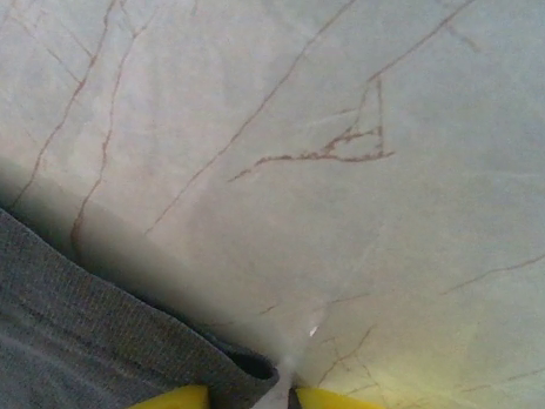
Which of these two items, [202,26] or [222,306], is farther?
[222,306]

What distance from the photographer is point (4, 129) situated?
73 mm

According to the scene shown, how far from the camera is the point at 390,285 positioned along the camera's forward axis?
0.070 metres

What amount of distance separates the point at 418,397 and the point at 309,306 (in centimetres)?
2.6

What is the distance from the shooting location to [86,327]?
8.8 cm

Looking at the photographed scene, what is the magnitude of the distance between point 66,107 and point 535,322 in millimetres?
76

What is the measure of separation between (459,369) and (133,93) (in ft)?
0.218

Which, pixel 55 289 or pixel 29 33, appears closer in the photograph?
pixel 29 33

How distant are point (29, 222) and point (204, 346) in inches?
1.56

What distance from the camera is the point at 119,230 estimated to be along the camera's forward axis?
78 millimetres

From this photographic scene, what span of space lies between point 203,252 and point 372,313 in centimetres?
2.9

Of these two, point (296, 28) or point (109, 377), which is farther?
point (109, 377)

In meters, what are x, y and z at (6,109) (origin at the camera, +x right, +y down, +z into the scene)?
(-0.042, -0.015, 0.071)

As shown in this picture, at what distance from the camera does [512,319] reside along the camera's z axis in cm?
6.8

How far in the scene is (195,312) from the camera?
8.3cm

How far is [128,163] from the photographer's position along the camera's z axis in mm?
70

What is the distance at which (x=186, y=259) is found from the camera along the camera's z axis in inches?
3.04

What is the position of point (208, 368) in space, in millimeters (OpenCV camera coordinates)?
(-12, 31, 85)

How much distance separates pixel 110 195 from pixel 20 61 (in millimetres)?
23

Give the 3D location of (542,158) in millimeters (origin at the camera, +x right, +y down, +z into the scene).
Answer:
(32, -5, 56)

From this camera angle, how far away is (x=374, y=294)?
72 mm
